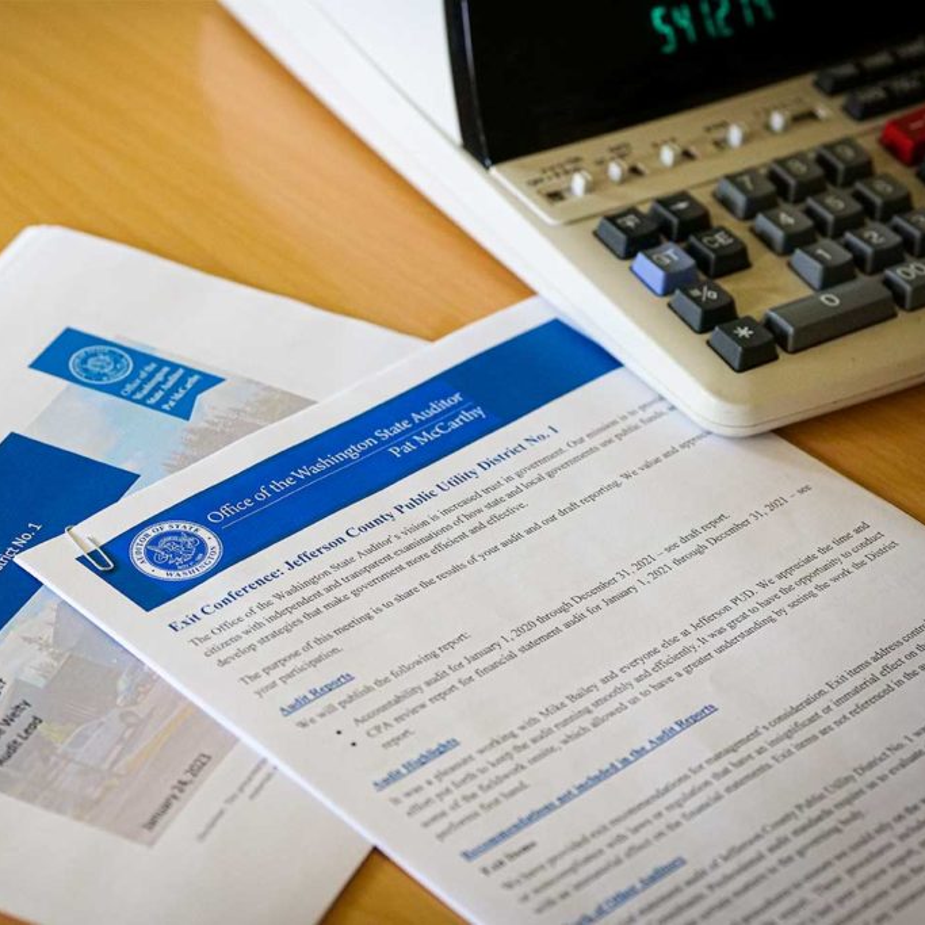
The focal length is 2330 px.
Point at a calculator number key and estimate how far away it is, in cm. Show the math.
Location: (830, 313)
Endpoints: (772, 332), (891, 295)
Span in pixels = sqrt((891 - 772)^2 + (332 - 295)^2) = 125 px
True span ≈ 3.6 cm
Distance = focal length * true span / span in pixels = 2330 * 3.6 / 125 = 67.1 cm
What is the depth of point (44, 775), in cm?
59.2
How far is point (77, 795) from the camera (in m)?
0.588
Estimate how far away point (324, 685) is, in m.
0.609
